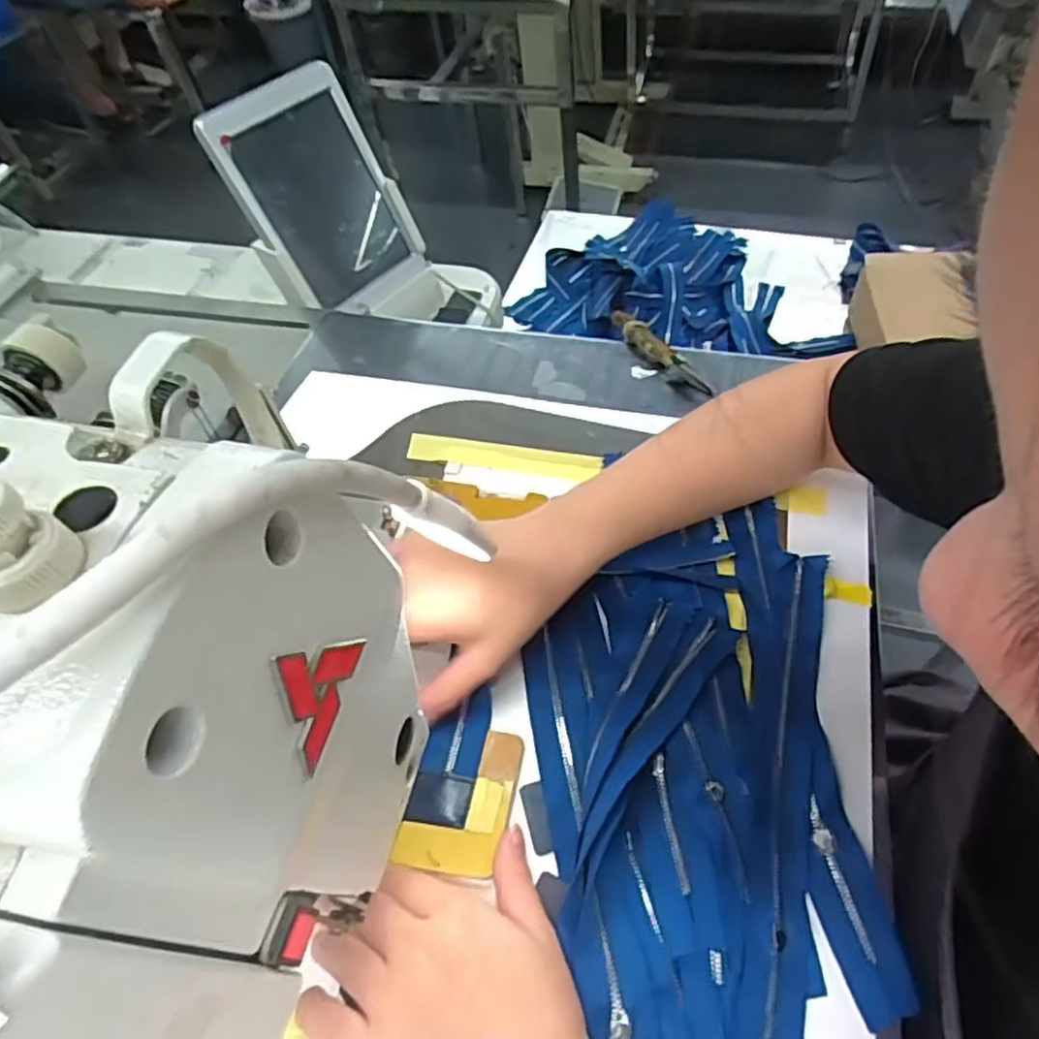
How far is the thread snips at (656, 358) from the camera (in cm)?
56.2
